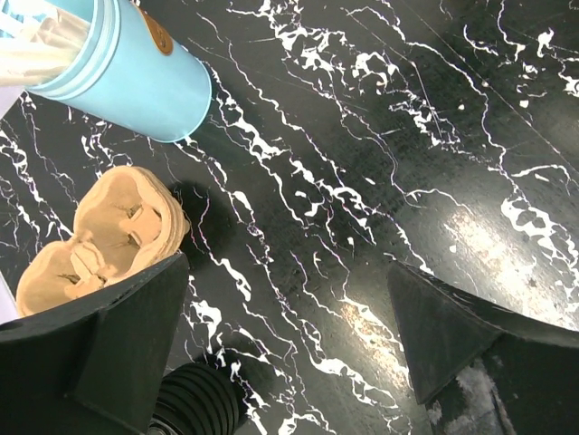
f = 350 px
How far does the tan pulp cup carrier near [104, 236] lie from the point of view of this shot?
37.0 cm.

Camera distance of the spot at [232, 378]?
37.1 cm.

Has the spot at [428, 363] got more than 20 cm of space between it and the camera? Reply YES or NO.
NO.

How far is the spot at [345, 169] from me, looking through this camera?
34.4 cm.

